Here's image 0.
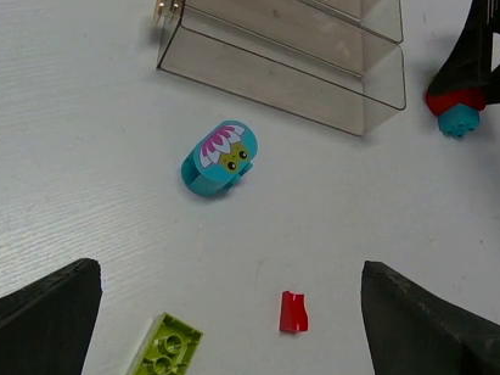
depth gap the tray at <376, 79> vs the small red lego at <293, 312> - 0.13 m
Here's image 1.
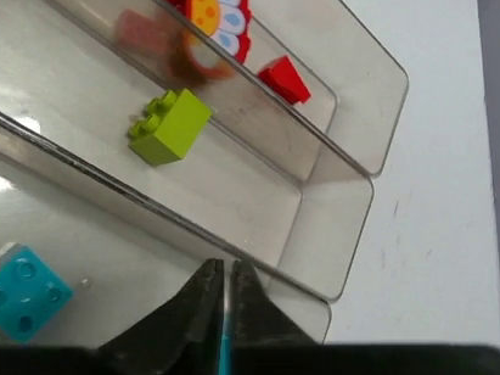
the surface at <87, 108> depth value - 0.25 m
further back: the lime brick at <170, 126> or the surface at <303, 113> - the surface at <303, 113>
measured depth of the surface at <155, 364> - 0.07 m
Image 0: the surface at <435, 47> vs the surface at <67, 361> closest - the surface at <67, 361>
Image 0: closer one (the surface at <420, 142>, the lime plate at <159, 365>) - the lime plate at <159, 365>
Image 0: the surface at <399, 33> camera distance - 0.49 m
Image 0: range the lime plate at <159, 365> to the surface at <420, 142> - 0.38 m
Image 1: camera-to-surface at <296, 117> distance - 0.25 m
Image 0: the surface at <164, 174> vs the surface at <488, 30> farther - the surface at <488, 30>
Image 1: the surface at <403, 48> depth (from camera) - 0.41 m
